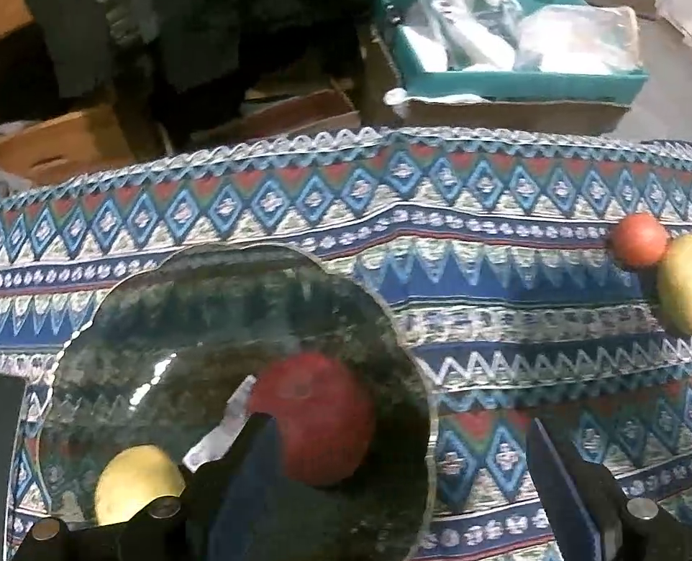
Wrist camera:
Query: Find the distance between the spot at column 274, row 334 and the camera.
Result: 27.2 cm
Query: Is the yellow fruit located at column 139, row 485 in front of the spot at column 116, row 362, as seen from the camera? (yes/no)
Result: yes
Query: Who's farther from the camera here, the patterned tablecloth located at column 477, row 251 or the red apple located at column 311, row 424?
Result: the patterned tablecloth
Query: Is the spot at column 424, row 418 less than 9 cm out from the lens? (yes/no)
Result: no
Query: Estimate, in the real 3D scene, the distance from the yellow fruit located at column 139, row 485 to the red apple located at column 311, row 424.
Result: 10.0 cm
